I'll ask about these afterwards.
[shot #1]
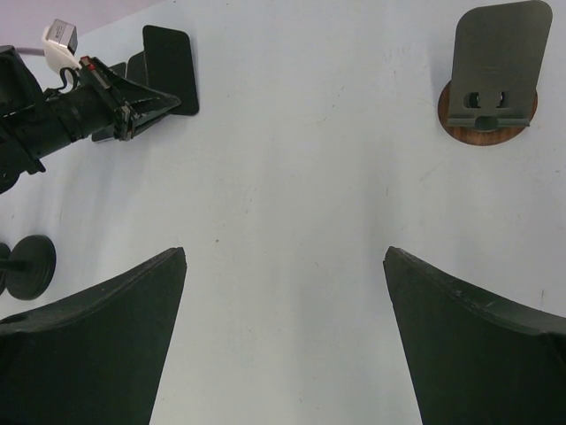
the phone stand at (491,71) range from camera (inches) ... 11.8
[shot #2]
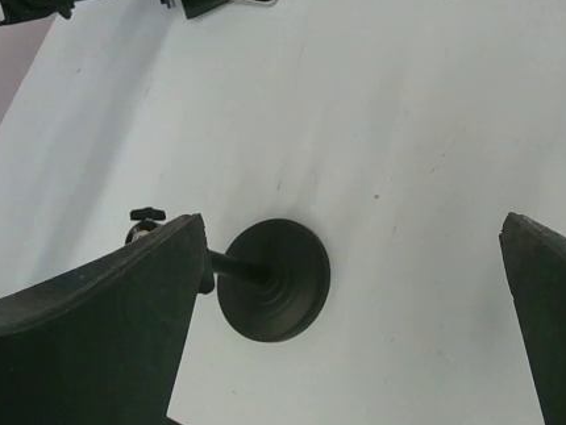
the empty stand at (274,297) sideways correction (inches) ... left by 2.8
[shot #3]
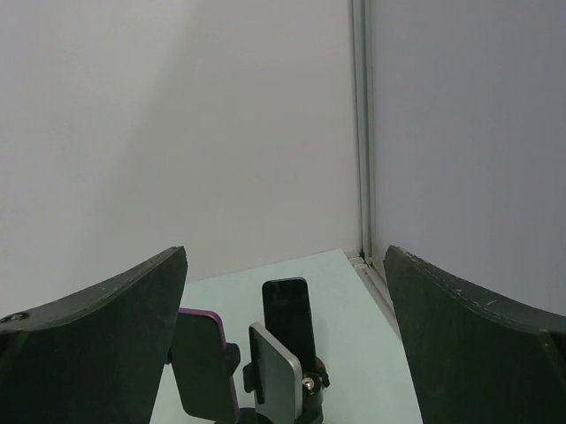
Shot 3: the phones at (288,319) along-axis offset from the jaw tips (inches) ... 4.7
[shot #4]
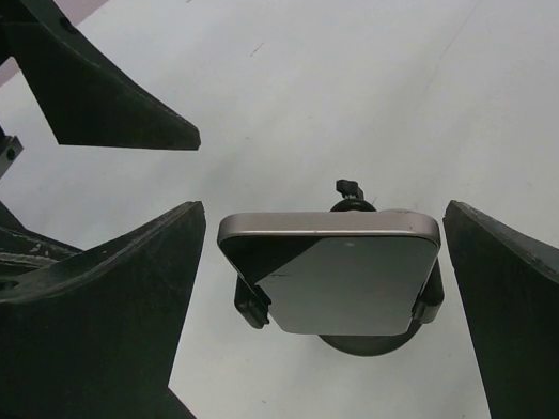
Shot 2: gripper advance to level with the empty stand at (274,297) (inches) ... 4.7
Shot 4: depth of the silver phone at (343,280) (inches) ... 6.2
